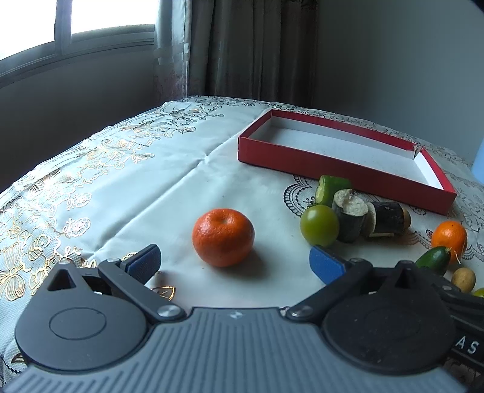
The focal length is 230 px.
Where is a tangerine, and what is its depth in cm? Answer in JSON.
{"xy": [222, 235], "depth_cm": 14.8}
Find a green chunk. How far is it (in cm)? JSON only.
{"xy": [330, 184], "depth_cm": 21.0}
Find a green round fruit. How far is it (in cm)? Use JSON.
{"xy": [320, 224], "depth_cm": 16.5}
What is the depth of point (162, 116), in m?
0.480
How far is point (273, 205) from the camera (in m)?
0.223
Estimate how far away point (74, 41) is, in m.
0.495
